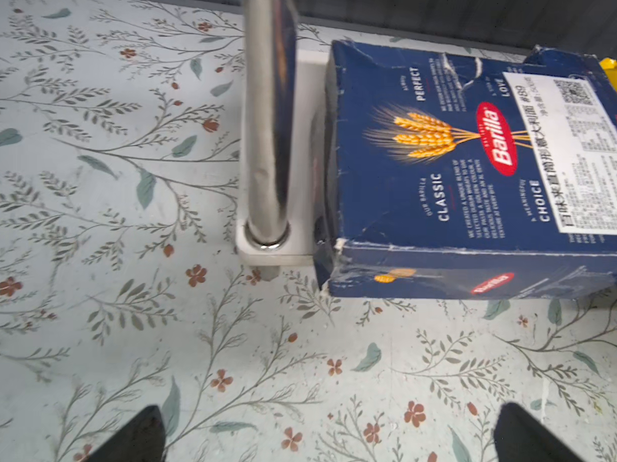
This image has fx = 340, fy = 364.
The camera sees the wide box at [495, 187] at a depth of 18.6 centimetres.
The lateral correction needed for the wide box at [495, 187] is to the right.
For pointing at the wide box at [495, 187], the required shift in the wrist image is up.
